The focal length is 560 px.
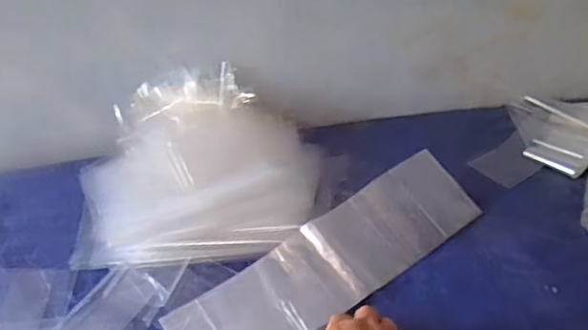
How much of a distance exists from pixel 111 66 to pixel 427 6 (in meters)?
0.419

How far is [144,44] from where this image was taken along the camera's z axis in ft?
2.403

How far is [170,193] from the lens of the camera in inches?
26.22

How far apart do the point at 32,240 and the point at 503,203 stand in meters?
0.548

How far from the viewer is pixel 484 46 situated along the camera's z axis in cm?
77.7

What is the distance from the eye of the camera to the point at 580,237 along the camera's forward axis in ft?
2.010

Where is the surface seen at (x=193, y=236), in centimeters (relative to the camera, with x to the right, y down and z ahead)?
(-11.2, 7.9, 62.6)

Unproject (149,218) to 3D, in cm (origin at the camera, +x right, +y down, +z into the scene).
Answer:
(-16.6, 6.2, 64.5)

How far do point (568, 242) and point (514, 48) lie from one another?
0.978 feet

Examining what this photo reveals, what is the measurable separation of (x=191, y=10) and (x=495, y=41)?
41.3cm

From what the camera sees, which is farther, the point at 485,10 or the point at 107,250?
the point at 485,10

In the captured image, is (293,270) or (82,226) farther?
(82,226)

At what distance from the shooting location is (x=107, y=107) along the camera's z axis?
0.755m

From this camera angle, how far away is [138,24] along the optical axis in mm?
723

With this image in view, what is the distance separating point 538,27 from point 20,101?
70.9 centimetres

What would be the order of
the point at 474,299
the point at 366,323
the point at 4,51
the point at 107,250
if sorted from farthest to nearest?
the point at 4,51, the point at 107,250, the point at 474,299, the point at 366,323

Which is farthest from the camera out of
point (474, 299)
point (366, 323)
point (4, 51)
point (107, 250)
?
point (4, 51)

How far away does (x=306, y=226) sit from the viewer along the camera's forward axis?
606mm

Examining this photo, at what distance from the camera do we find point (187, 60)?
2.455 feet

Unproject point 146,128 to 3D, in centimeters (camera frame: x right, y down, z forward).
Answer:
(-19.1, -4.8, 72.8)

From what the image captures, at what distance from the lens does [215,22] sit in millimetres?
733

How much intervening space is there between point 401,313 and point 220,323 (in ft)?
0.578

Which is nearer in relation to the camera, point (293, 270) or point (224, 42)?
point (293, 270)
